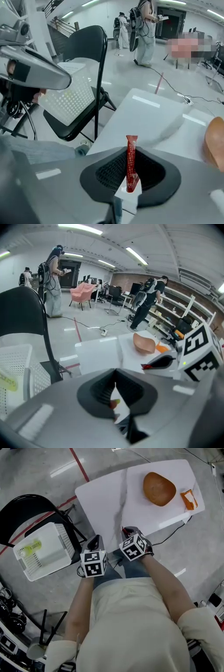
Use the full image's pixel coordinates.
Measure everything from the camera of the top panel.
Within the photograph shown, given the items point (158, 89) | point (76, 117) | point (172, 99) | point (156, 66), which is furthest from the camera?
point (156, 66)

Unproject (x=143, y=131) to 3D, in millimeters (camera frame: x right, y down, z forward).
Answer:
(123, 79, 299)

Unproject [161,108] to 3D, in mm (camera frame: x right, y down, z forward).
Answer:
(241, -15, 339)

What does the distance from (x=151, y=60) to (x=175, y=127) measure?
84.70 inches

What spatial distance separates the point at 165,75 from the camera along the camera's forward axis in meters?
1.22

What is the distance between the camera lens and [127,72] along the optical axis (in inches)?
56.51

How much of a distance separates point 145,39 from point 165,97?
121.6cm

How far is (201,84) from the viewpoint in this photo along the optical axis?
36.39 inches

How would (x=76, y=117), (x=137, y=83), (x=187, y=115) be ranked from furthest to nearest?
(x=137, y=83) → (x=76, y=117) → (x=187, y=115)

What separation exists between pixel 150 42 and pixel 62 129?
1.85m

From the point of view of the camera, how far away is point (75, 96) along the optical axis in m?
0.36

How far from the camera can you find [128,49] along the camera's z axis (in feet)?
8.18

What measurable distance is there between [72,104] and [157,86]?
1180 millimetres

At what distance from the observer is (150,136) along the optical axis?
0.28m

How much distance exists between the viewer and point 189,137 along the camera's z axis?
8.93 inches

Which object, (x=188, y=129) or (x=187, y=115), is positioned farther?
(x=187, y=115)

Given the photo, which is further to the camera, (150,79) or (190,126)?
(150,79)

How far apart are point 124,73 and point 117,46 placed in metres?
2.52

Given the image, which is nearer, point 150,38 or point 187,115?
point 187,115

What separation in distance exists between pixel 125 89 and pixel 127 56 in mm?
1623

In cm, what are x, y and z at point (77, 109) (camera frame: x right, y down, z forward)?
(-17.9, -1.4, 40.9)

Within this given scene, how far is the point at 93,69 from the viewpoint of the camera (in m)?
1.75

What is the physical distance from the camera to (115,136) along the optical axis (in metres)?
0.31
